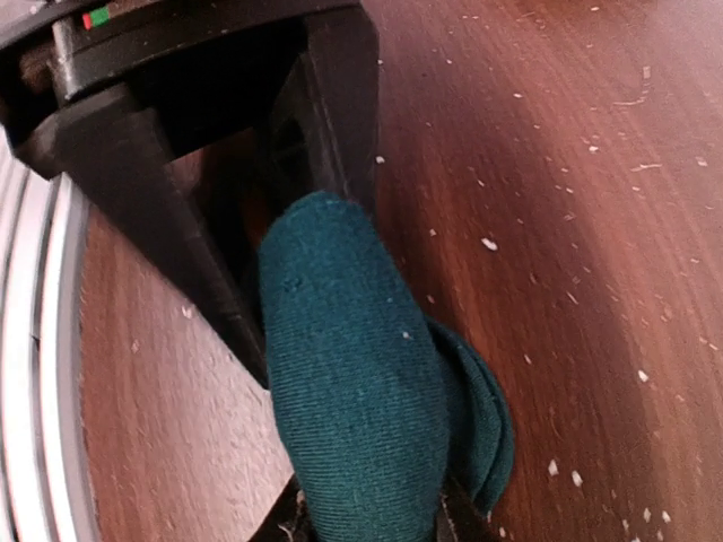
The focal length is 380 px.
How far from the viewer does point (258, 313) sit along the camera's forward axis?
9.2 centimetres

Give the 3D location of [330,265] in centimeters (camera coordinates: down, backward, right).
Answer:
(0.0, -7.1, -0.7)

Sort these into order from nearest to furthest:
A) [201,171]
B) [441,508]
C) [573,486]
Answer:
[441,508]
[573,486]
[201,171]

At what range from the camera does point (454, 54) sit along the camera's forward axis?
0.156 meters

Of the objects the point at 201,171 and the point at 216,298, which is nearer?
the point at 216,298

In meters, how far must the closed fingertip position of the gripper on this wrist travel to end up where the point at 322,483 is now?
0.038

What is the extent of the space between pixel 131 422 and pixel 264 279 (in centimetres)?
8.3

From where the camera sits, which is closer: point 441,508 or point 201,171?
point 441,508

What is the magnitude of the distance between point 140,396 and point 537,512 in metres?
0.133

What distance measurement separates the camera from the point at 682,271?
11.6 cm

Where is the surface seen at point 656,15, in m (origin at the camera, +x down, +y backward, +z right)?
(-0.182, -0.178, 0.209)

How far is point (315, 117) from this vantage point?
0.267ft

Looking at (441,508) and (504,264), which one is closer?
(441,508)

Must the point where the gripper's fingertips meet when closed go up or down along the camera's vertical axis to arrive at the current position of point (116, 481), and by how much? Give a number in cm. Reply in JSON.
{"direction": "down", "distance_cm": 1.9}

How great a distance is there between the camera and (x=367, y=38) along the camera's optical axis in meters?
0.080

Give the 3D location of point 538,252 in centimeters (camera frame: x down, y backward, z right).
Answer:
(-0.5, -12.1, 5.8)

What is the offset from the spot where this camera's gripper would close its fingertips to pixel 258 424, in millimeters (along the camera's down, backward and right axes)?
(-8, -14, -34)

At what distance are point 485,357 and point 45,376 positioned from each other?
0.165m

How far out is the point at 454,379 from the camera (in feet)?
0.333

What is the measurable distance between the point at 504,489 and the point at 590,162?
0.410 ft

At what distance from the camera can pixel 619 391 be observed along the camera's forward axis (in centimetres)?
10.3

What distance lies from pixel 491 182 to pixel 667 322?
0.278 ft

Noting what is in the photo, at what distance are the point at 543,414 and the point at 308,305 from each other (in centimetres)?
8.2

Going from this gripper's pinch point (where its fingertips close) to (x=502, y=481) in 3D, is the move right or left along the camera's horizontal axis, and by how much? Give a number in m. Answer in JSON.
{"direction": "right", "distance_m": 0.037}

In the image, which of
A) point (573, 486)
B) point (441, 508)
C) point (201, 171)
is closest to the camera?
point (441, 508)

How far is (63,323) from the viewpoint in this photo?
12.0 cm

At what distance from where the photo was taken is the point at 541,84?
0.149 meters
